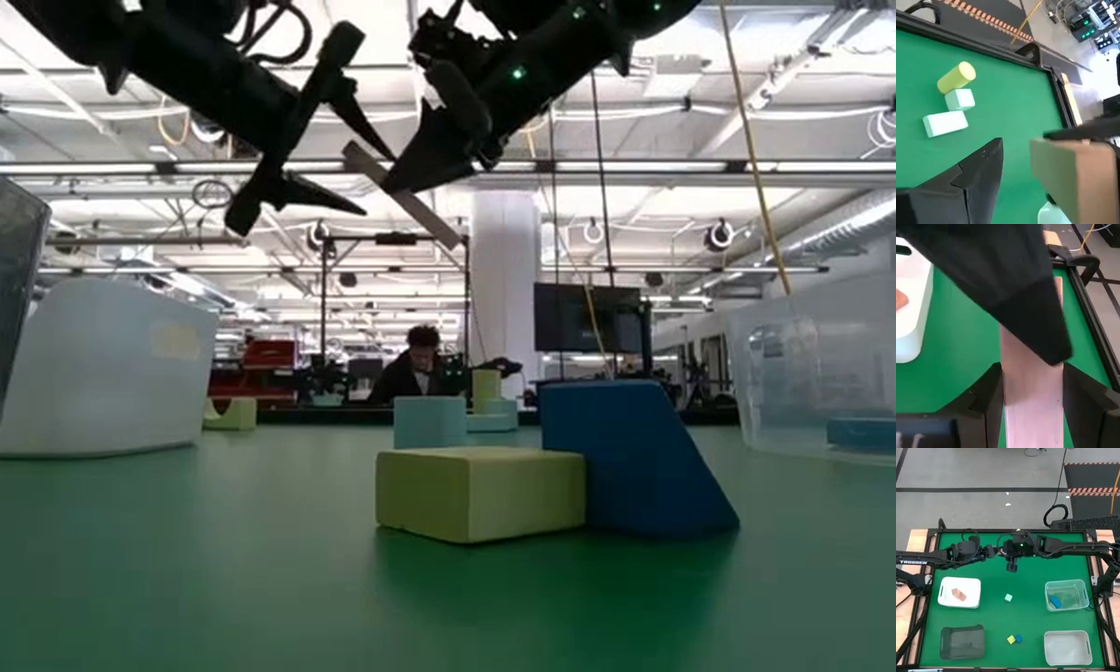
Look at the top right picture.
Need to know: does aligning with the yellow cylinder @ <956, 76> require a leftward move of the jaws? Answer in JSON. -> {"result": true}
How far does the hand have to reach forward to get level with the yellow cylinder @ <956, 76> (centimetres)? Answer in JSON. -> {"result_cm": 19.1}
